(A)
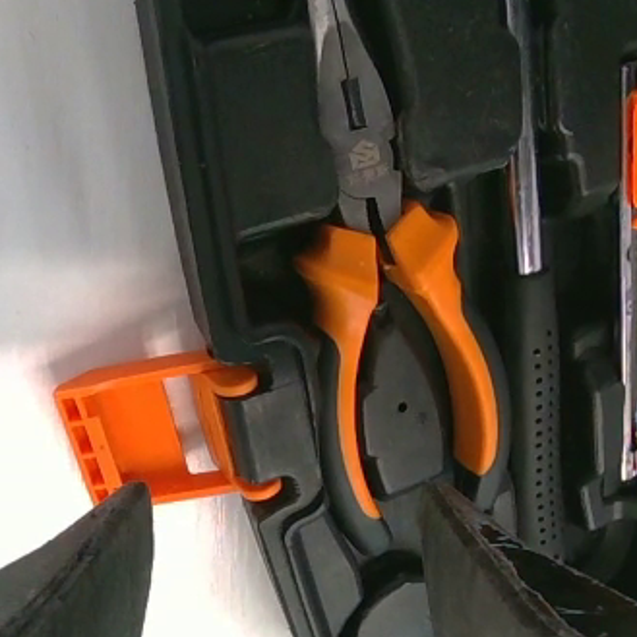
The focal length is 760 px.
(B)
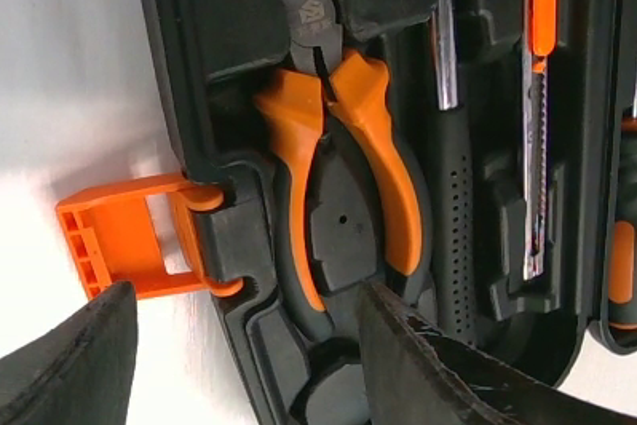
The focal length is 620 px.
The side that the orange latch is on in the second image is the left.
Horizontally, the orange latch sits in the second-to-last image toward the left.
